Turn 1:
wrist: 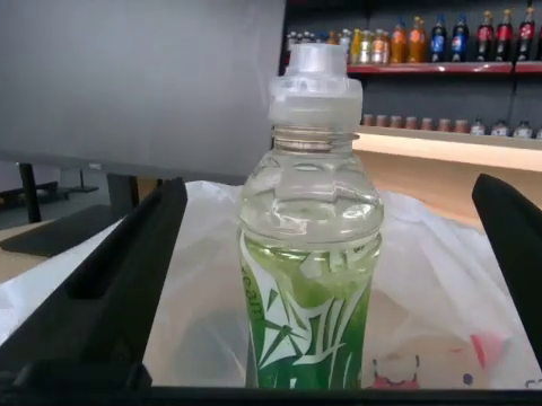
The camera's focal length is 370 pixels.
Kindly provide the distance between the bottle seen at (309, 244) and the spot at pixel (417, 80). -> 1971 millimetres
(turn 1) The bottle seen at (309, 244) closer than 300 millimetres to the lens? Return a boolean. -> true
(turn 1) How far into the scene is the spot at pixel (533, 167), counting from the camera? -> 309 millimetres
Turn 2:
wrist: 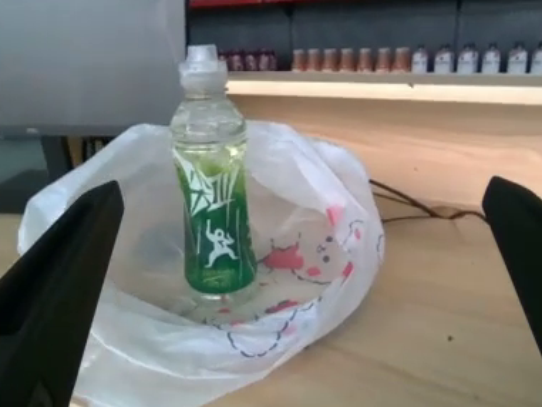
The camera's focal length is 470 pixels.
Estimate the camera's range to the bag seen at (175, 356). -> 364 millimetres
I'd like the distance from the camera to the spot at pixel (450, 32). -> 1991 millimetres
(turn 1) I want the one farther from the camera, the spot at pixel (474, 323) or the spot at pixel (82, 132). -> the spot at pixel (82, 132)
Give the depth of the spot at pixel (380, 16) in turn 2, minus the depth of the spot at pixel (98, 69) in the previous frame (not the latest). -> 1567 millimetres
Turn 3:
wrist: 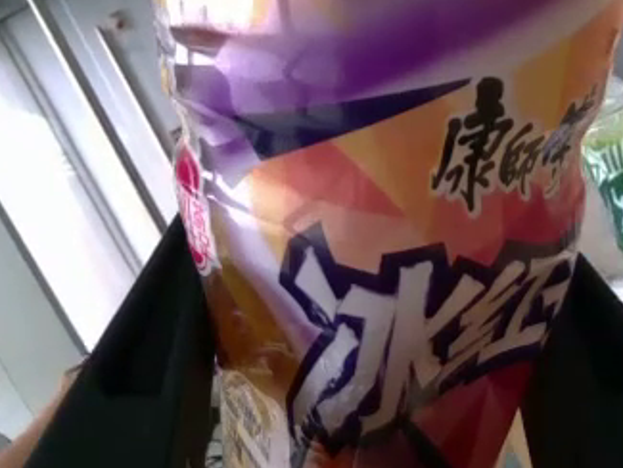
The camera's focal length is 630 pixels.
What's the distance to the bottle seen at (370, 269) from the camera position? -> 77 millimetres
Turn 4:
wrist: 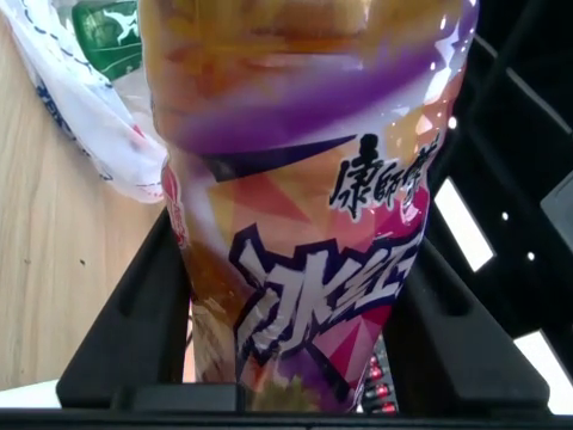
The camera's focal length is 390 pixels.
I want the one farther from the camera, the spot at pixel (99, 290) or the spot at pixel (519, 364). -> the spot at pixel (99, 290)
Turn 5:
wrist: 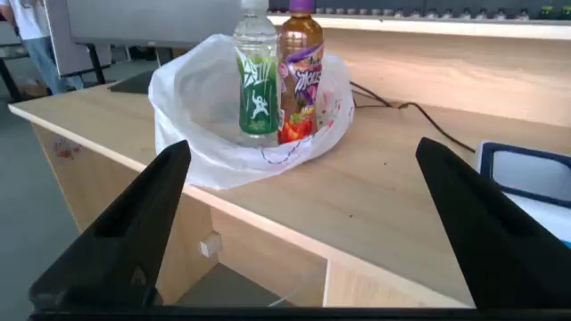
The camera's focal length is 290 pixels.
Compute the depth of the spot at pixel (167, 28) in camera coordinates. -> 753 millimetres
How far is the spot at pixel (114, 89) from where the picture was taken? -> 766 millimetres
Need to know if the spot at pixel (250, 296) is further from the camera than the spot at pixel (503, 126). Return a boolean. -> true
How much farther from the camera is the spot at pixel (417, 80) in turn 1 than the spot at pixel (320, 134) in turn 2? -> 1110 millimetres
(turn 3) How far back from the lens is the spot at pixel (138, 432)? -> 77 millimetres
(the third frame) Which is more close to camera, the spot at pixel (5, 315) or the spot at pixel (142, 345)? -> the spot at pixel (142, 345)
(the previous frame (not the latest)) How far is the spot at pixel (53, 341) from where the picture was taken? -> 209 millimetres
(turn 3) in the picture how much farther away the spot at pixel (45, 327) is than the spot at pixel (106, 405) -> 2205 millimetres
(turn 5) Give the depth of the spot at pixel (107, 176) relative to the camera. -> 884 millimetres
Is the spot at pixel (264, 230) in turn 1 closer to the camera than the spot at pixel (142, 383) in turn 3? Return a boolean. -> false
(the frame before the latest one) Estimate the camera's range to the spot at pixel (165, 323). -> 78 millimetres
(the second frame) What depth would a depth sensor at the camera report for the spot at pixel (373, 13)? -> 2099 millimetres
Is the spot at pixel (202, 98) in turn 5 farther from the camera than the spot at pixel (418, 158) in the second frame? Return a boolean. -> false
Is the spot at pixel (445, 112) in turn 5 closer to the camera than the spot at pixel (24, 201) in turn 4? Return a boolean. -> false
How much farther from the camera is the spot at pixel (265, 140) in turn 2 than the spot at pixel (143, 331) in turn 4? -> 450 millimetres
